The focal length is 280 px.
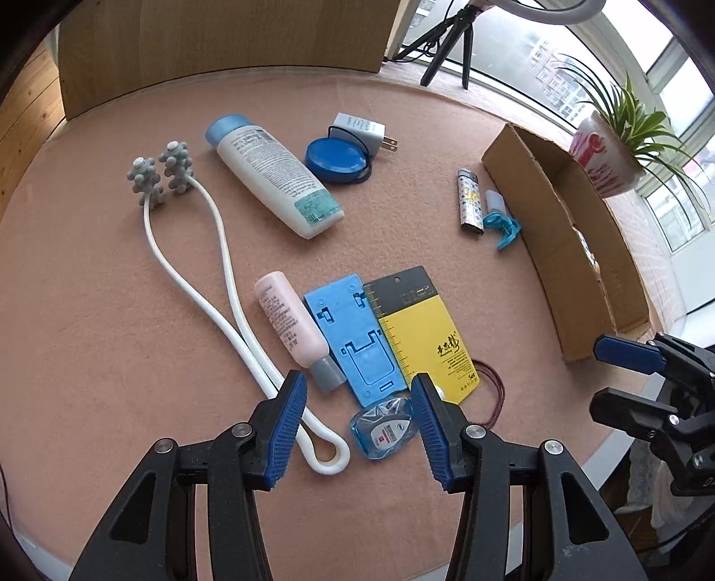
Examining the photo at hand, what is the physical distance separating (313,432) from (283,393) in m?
0.049

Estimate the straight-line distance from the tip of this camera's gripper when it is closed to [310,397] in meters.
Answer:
0.036

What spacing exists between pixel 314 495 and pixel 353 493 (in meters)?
0.022

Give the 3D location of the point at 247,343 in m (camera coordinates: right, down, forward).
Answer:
(-0.061, 0.021, 0.140)

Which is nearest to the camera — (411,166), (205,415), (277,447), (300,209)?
(277,447)

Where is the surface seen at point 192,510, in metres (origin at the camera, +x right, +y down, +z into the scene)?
(-0.048, 0.059, 0.052)

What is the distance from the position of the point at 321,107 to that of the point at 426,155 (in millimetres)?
128

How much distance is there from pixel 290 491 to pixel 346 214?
0.188 meters

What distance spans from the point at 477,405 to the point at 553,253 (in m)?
0.157

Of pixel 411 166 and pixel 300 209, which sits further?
pixel 411 166

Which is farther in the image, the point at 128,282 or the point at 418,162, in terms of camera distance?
the point at 418,162

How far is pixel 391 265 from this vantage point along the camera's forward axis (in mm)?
190

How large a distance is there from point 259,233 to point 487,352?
0.183 metres

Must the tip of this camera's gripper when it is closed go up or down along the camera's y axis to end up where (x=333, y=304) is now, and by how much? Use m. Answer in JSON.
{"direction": "up", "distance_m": 0.035}

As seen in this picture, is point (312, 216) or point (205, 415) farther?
point (312, 216)

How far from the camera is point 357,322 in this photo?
16.3cm

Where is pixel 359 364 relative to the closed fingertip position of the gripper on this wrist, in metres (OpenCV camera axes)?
(0.000, 0.000, 0.025)

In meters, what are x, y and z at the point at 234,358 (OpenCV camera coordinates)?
(-0.071, 0.030, 0.143)

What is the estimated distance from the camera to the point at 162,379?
12.7 centimetres

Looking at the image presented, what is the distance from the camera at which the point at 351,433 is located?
14.5cm

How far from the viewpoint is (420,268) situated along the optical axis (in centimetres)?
18.7

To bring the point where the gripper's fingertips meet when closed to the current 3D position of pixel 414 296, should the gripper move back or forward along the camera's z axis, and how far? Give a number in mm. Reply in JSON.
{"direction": "forward", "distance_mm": 47}

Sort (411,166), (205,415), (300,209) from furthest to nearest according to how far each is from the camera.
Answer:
(411,166) > (300,209) > (205,415)

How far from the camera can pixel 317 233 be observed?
171 mm

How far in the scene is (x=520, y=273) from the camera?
22.5cm

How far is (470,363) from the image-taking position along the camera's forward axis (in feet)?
0.567

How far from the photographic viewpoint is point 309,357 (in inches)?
5.48
